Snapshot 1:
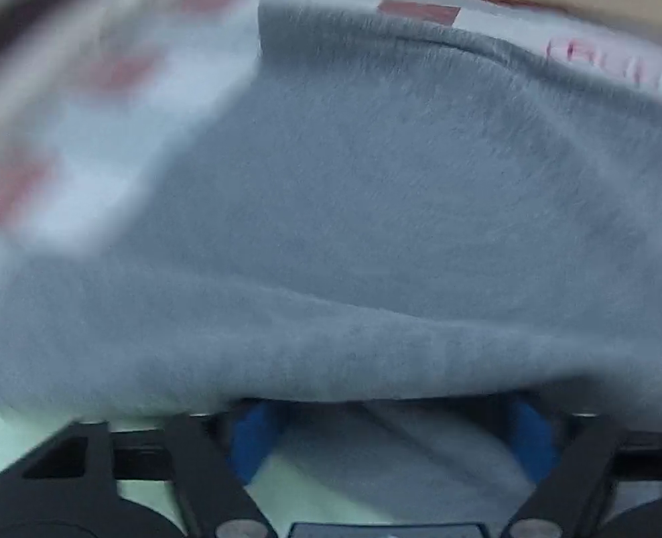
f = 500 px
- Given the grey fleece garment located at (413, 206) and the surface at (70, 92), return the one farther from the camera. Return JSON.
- {"estimate": "surface at (70, 92)"}
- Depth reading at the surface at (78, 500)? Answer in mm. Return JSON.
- {"estimate_mm": 70}
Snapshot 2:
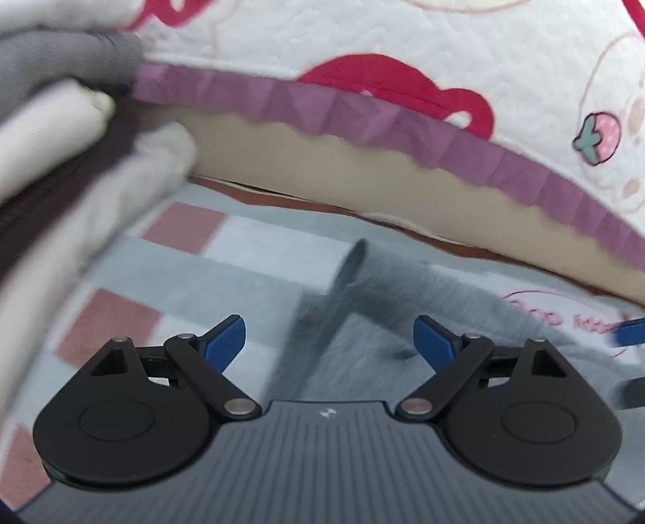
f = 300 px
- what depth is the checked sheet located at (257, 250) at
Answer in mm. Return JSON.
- {"estimate_mm": 263}
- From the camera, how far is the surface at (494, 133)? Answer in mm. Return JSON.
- {"estimate_mm": 242}
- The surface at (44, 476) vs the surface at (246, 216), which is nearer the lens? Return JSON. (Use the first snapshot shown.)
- {"estimate": "surface at (44, 476)"}
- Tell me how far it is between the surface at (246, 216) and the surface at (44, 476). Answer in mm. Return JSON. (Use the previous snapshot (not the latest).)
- {"estimate_mm": 197}
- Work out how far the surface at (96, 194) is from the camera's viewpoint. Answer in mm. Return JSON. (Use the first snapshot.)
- {"estimate_mm": 304}
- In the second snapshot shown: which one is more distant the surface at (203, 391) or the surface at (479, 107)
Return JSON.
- {"estimate": "surface at (479, 107)"}
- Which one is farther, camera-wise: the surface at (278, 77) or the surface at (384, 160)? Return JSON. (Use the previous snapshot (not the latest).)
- {"estimate": "surface at (278, 77)"}
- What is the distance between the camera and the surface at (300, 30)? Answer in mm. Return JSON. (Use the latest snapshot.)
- {"estimate_mm": 208}
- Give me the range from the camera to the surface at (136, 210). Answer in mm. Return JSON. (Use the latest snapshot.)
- {"estimate_mm": 247}
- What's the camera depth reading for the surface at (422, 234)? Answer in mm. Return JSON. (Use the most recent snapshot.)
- {"estimate_mm": 334}
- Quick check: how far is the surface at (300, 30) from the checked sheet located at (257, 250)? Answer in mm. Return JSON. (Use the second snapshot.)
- {"estimate_mm": 204}
